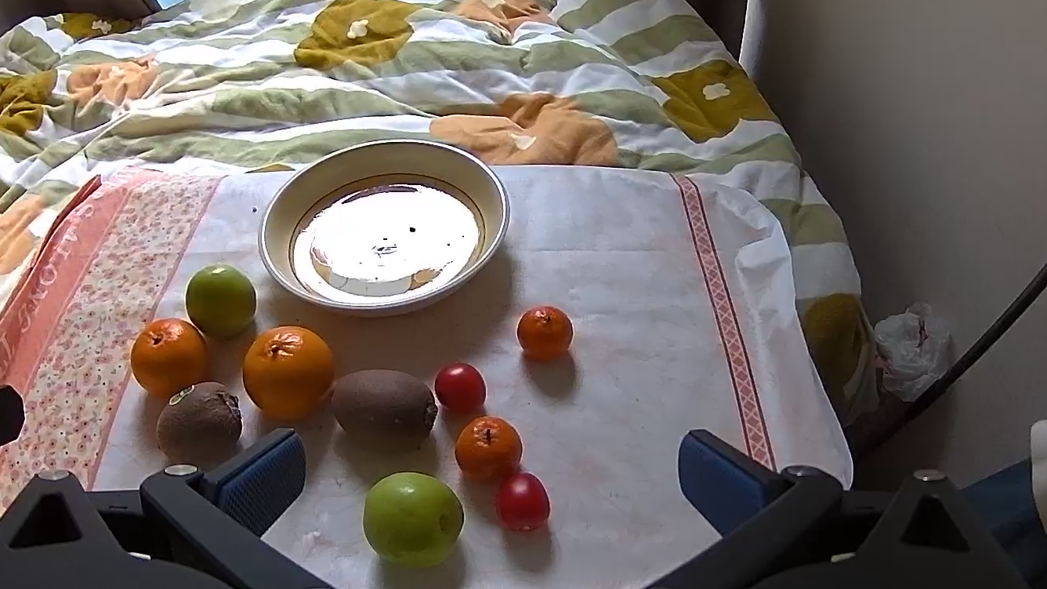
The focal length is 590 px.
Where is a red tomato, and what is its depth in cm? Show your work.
Position in the image: (519, 499)
Edges: (495, 501), (548, 501)
Size in pixels = 548 − 495 = 53 px
True size ≈ 2.9 cm
Depth = focal length × true size ÷ size in pixels = 590 × 2.9 ÷ 53 = 32.3 cm
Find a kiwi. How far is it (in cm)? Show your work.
Position in the image: (389, 410)
Edges: (375, 446), (392, 370)
Size in pixels = √((392 − 375)² + (446 − 370)²) = 78 px
True size ≈ 4.7 cm
Depth = focal length × true size ÷ size in pixels = 590 × 4.7 ÷ 78 = 35.6 cm
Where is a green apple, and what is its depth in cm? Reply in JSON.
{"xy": [415, 517], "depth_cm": 28.1}
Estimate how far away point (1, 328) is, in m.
0.373
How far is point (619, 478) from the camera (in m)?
0.338
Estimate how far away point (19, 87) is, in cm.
95.1
